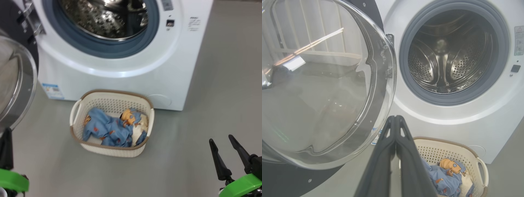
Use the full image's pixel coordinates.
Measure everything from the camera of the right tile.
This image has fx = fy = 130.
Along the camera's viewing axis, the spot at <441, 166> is 53.8 cm out.
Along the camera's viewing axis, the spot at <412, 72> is 46.4 cm out.
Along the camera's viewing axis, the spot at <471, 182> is 43.2 cm out.
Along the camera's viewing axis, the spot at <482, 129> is 48.5 cm out.
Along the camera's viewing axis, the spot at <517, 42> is 33.8 cm out.
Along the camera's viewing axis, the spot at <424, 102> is 50.2 cm out.
